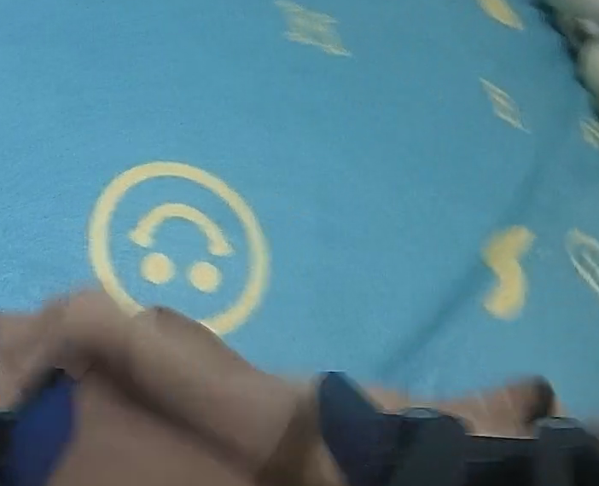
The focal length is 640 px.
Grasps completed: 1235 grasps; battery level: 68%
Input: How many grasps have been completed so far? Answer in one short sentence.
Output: So far, 1235 grasps have been completed.
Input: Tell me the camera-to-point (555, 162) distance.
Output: I'd say 0.485 m.
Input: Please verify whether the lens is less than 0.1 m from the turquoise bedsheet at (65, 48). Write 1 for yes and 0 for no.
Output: 0
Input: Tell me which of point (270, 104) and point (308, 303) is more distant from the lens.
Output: I'd go with point (270, 104).
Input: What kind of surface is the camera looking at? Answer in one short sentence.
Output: It is looking at a blue fabric surface printed with yellow designs.
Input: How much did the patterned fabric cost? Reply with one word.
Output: Unknown
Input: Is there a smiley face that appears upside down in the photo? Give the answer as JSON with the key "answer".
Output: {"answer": "yes"}
